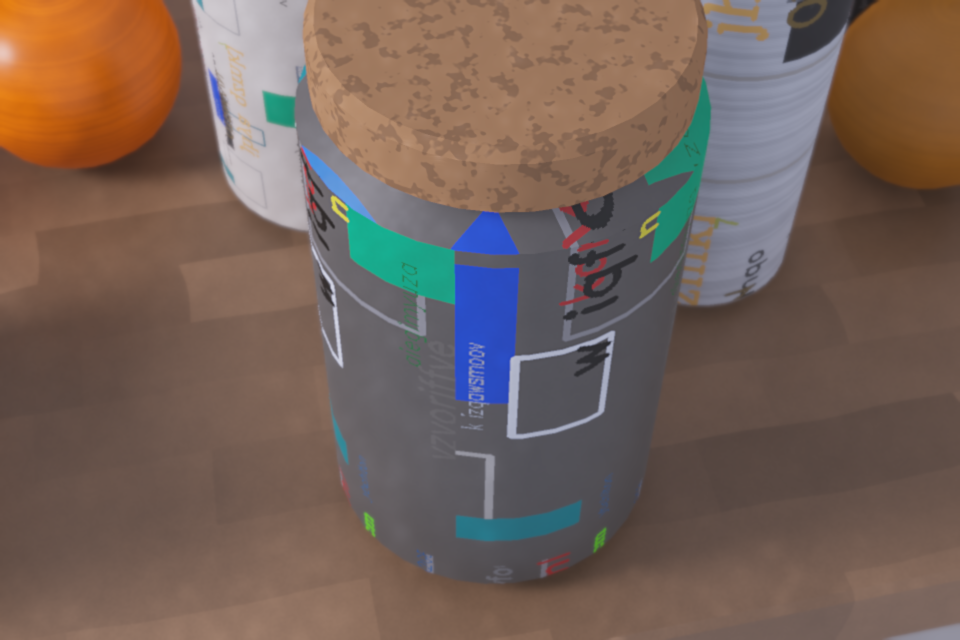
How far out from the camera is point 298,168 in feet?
1.220

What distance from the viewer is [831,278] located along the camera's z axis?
38.8 cm

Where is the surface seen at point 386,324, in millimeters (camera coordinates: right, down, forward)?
(-17, 1, 257)

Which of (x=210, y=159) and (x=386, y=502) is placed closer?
(x=386, y=502)

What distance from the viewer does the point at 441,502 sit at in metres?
0.297

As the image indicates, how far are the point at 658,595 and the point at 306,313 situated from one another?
0.122m

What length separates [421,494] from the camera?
0.977 feet

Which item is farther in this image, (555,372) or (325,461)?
(325,461)

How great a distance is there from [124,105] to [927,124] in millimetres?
216

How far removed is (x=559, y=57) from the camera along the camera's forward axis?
0.233 metres

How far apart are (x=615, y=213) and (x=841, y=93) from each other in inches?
6.94

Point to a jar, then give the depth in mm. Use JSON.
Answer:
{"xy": [498, 262], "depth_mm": 234}

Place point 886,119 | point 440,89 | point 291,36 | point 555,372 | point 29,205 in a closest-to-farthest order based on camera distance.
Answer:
1. point 440,89
2. point 555,372
3. point 291,36
4. point 886,119
5. point 29,205

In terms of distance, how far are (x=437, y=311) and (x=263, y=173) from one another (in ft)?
0.479

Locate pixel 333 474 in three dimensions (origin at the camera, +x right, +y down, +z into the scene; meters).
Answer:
(-0.036, 0.038, 0.347)

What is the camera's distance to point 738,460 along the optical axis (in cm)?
35.1

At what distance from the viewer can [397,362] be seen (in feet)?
0.868

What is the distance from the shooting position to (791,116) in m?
0.327
